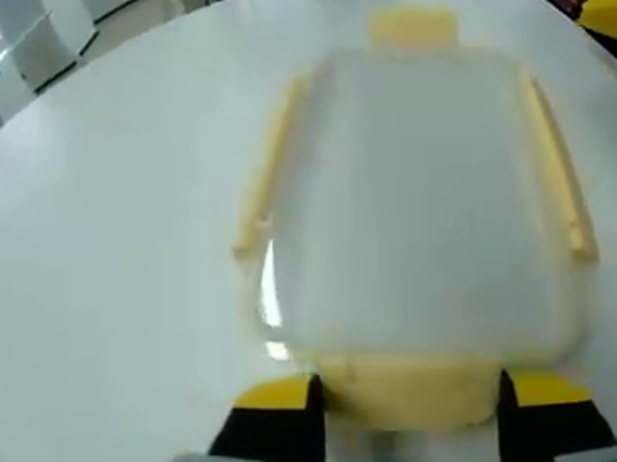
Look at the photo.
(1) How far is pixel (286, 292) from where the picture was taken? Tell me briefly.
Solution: Estimated at 154 mm.
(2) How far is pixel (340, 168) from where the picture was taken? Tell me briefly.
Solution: Estimated at 181 mm.
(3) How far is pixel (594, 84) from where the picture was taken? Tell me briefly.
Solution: Estimated at 169 mm.
